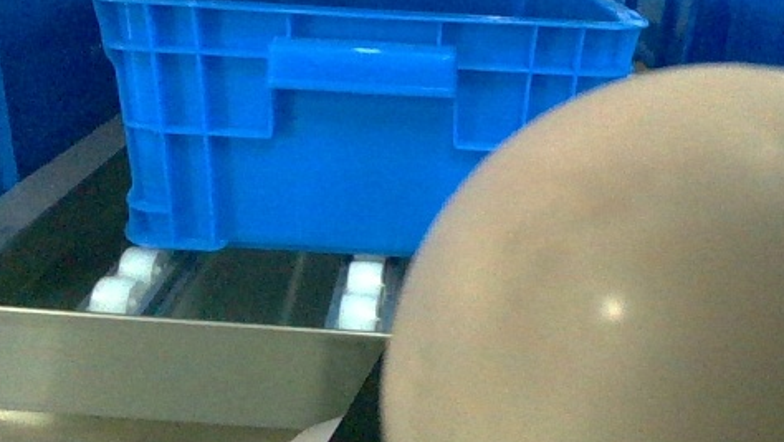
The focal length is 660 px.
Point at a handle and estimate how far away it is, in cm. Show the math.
Position in the image: (329, 67)
Opposite edges: (270, 62), (455, 73)
Apparent span = √((455 - 270)² + (73 - 62)²) = 185 px
Real span ≈ 10.1 cm
Depth = focal length × real span / apparent span = 660 × 10.1 / 185 = 36.0 cm
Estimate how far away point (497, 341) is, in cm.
6.8
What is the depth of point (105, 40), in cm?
37.0
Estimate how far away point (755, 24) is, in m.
0.65
